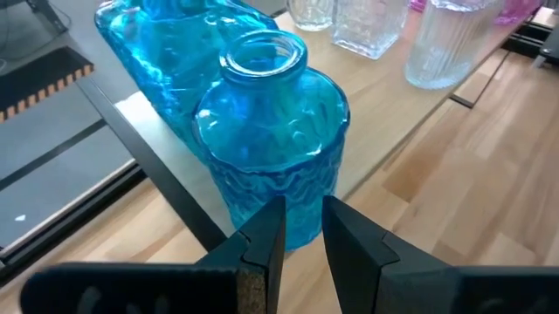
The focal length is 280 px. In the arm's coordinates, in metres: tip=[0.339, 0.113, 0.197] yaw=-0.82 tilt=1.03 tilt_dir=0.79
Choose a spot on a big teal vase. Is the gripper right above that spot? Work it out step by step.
Big teal vase: at (166, 35)
Going straight down, the gripper lands: below the picture
Error right in the picture ≈ -0.067 m
Error up in the picture ≈ 0.085 m
Picture right, in the arm's axes = (cos(yaw), sin(yaw)) = (cos(-0.82), sin(-0.82)) = (0.682, -0.731)
Picture up, in the arm's axes = (-sin(yaw), cos(yaw)) = (0.731, 0.682)
Move = error right × picture right + error up × picture up = -0.067 × (0.682, -0.731) + 0.085 × (0.731, 0.682) = (0.016, 0.107) m
Goal = tip + move = (0.339, 0.113) + (0.016, 0.107) = (0.355, 0.220) m
Distance to move = √(0.016² + 0.107²) = 0.108 m
Lined up (within 0.02 m)? 0.108 ≥ 0.02, so no
